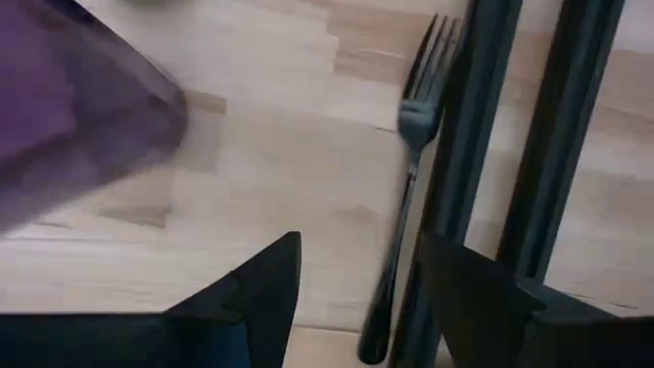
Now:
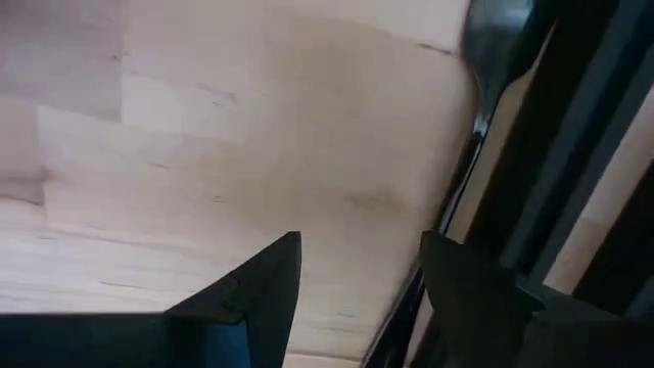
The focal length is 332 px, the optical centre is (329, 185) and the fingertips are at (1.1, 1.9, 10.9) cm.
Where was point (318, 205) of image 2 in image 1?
[320, 217]
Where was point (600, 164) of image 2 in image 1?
[475, 183]
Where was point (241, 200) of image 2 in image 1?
[277, 217]
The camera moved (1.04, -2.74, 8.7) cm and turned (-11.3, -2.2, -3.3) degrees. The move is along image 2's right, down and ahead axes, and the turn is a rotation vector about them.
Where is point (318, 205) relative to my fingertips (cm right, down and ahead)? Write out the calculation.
Match in image 1: (320, 217)
Lens distortion: small
Corrected for the turn = (320, 217) rotated by (11.3, 2.2, 3.3) degrees = (333, 151)
Shift in y = 151 − 205 = -54 px
Pixels from centre = 151 − 185 = -34 px
Depth = (focal length × move down − pixels from centre × move ahead) ÷ shift = (332 × (-2.74) − (-34) × 8.7) ÷ (-54) = (-909.68 − (-295.8)) ÷ (-54) = -613.88 ÷ (-54) = 11.4 cm
Right of the camera = (x − centre x) × depth ÷ focal length = (318 − 329) × 11.4 ÷ 332 = -0.4 cm
Down from the camera = (y − centre y) × depth ÷ focal length = (205 − 185) × 11.4 ÷ 332 = 0.7 cm
From the fingertips = (right, down, depth) − fingertips = (-0.4, 0.7, 11.4) − (1.1, 1.9, 10.9) = (-1.5, -1.2, 0.5) cm
Between the fingers? maybe
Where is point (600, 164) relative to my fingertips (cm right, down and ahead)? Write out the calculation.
Match in image 1: (475, 183)
Lens distortion: small
Corrected for the turn = (475, 183) rotated by (11.3, 2.2, 3.3) degrees = (495, 125)
Shift in x = 495 − 600 = -105 px
Pixels from centre = 495 − 329 = 166 px
Depth = (focal length × move right − pixels from centre × move ahead) ÷ shift = (332 × 1.04 − 166 × 8.7) ÷ (-105) = (345.28 − 1444.2) ÷ (-105) = -1098.92 ÷ (-105) = 10.5 cm
Right of the camera = (x − centre x) × depth ÷ focal length = (600 − 329) × 10.5 ÷ 332 = 8.6 cm
Down from the camera = (y − centre y) × depth ÷ focal length = (164 − 185) × 10.5 ÷ 332 = -0.7 cm
From the fingertips = (right, down, depth) − fingertips = (8.6, -0.7, 10.5) − (1.1, 1.9, 10.9) = (7.5, -2.6, -0.4) cm
Between the fingers? no
